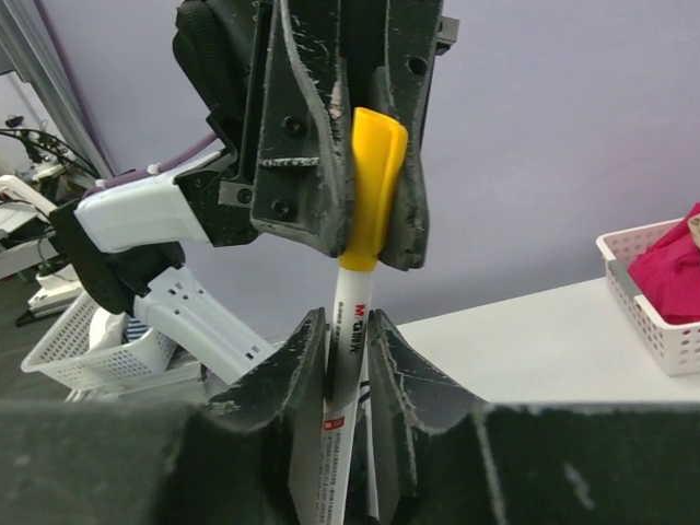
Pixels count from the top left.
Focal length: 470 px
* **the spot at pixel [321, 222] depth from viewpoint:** 0.12 metres
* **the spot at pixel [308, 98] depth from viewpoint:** 0.14 metres
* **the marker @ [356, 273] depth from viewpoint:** 0.12 metres
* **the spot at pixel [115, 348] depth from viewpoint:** 0.78 metres
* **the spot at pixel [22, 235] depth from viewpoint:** 0.68 metres
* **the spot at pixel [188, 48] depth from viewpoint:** 0.26 metres
